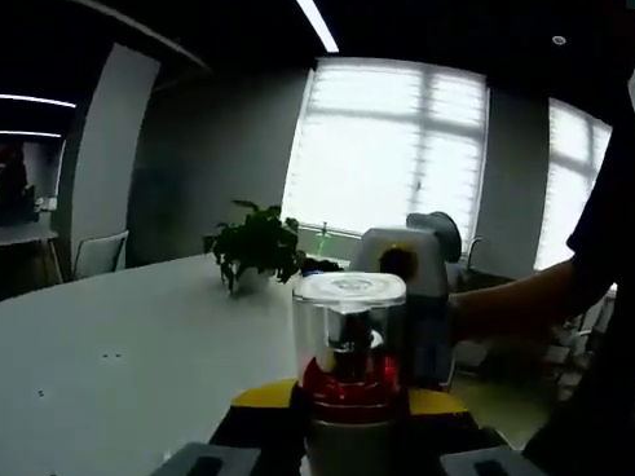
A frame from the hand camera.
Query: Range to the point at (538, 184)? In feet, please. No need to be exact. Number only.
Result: 6
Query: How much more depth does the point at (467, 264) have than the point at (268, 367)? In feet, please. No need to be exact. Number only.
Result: 5
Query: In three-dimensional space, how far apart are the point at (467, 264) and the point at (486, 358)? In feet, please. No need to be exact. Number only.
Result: 3
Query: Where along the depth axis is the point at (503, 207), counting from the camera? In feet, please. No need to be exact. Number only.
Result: 6
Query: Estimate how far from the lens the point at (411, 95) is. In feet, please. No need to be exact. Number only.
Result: 7
